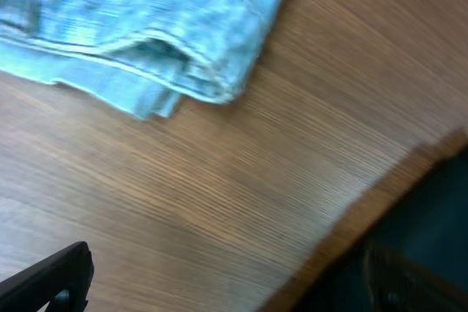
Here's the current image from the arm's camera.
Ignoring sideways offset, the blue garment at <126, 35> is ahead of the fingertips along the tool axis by 0.071 meters.
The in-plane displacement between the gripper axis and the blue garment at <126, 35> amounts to 0.048 meters left and 0.066 meters up.
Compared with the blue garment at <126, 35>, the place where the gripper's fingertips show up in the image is lower.
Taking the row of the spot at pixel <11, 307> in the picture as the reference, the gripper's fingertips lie above it.
